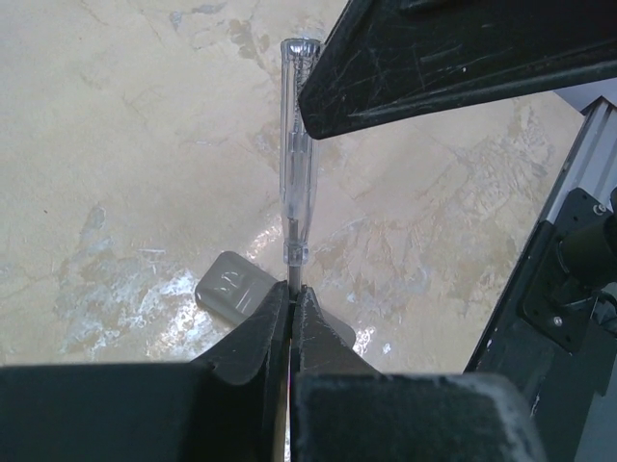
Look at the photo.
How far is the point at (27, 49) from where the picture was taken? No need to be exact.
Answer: 14 inches
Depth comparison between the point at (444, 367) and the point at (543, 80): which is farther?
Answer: The point at (444, 367)
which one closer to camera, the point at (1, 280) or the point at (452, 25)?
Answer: The point at (452, 25)
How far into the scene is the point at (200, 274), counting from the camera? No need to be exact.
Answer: 12 inches
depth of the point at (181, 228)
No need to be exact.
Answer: 13 inches
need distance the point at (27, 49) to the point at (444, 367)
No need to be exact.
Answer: 19 inches
